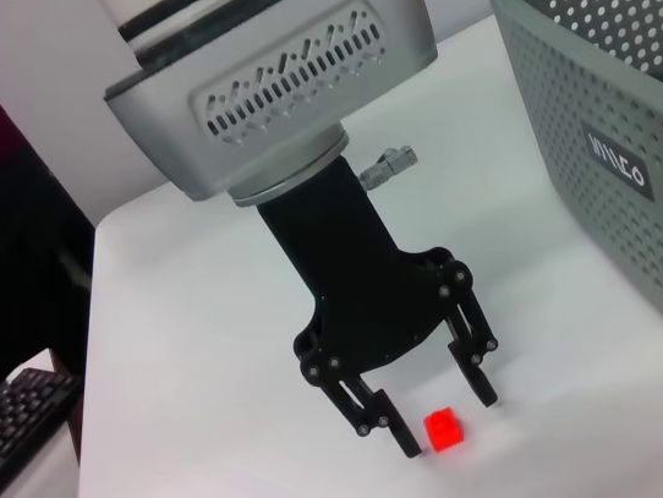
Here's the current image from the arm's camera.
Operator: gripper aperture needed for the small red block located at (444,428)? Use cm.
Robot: Maybe 1.8 centimetres.
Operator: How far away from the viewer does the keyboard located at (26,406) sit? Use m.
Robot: Roughly 0.871 metres from the viewpoint.
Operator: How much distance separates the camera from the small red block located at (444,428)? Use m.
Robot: 0.370 metres, roughly.
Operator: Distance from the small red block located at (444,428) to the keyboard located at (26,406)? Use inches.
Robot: It's about 27.0 inches.
